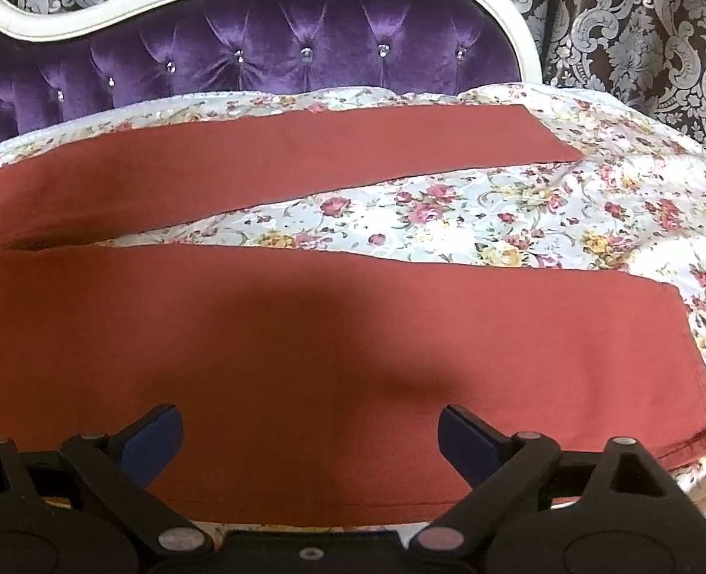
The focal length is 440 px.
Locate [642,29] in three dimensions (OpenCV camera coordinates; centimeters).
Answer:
(47.5, -41.9, 50.3)

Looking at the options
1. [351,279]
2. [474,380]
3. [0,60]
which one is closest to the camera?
[474,380]

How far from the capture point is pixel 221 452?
20.7 cm

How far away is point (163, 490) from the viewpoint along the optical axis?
19.2cm

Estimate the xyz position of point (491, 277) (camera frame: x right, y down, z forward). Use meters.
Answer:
(0.093, -0.007, 0.284)

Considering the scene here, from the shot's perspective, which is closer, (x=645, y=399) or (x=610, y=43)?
(x=645, y=399)

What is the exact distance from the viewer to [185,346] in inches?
9.80

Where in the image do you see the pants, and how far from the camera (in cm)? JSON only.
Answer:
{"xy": [285, 359], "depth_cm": 24.3}

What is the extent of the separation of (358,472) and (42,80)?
0.69 meters

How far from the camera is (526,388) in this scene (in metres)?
0.23

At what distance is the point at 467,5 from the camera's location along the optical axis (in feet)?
1.57

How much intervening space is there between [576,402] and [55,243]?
39.9cm

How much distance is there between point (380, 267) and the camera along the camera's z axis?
11.28 inches

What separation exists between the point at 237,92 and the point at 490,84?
1.108 feet

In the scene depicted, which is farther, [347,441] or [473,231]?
[473,231]

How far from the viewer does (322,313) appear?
0.863ft

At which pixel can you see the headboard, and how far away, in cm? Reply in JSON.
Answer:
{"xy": [249, 52], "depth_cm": 49.8}

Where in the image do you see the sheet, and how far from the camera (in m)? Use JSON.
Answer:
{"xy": [486, 217], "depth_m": 0.331}

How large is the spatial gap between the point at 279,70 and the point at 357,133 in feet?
0.58

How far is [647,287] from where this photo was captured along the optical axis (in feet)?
0.89
